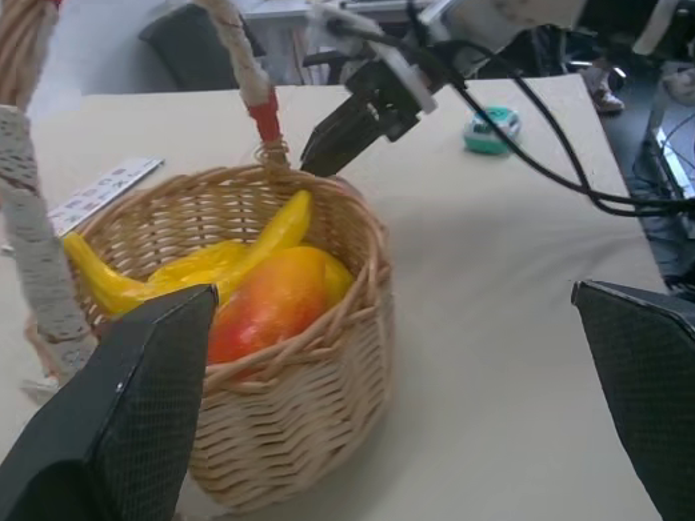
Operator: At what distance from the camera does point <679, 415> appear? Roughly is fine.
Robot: I'd estimate 74 millimetres.
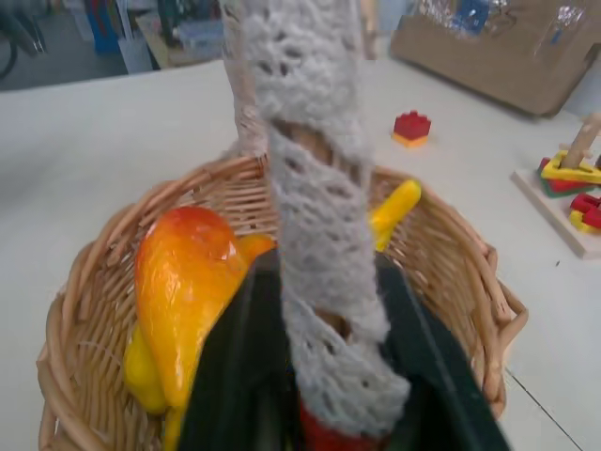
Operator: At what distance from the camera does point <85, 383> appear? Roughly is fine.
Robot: I'd estimate 153 millimetres.
